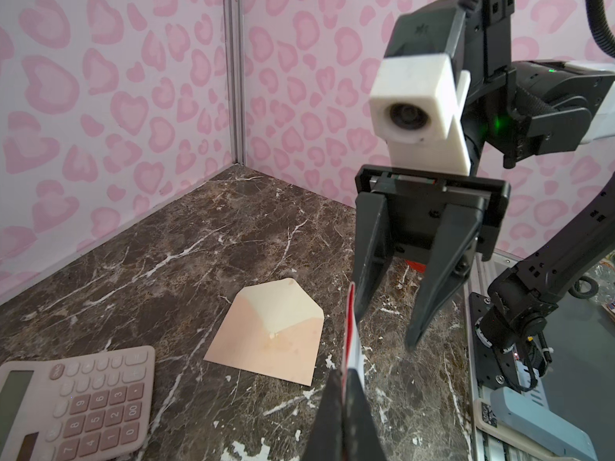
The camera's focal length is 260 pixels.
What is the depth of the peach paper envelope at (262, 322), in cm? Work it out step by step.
Real size: about 16.1 cm
Edge pixels: (226, 313), (320, 337)
Apparent size = sqrt((320 - 226)^2 + (337 - 313)^2) = 97 px
Depth = focal length * real size / apparent size = 260 * 16.1 / 97 = 43.2 cm
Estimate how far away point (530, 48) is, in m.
0.53
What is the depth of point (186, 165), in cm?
67.6
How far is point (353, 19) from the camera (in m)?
0.59
